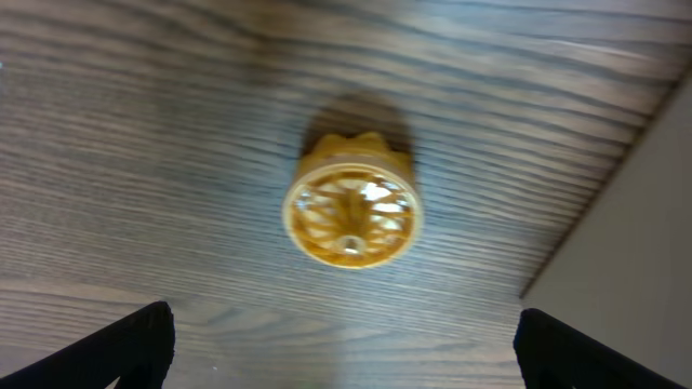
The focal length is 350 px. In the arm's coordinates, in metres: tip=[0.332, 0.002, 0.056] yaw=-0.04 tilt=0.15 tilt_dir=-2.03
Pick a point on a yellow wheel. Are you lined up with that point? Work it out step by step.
Yellow wheel: pixel (351, 204)
Spot straight below the gripper: (350, 247)
Offset right in the image ≈ 0.000 m
Offset up in the image ≈ 0.010 m
Image right, in the arm's axes = (cos(yaw), sin(yaw)) = (cos(-0.04), sin(-0.04)) = (0.999, -0.040)
Image up, in the arm's axes = (-sin(yaw), cos(yaw)) = (0.040, 0.999)
Move = offset right × image right + offset up × image up = 0.000 × (0.999, -0.040) + 0.010 × (0.040, 0.999) = (0.000, 0.010) m
Target = tip + move = (0.332, 0.002) + (0.000, 0.010) = (0.332, 0.012) m
Length of the move = √(0.000² + 0.010²) = 0.010 m
Lined up (within 0.02 m)? 0.010 < 0.02, so yes
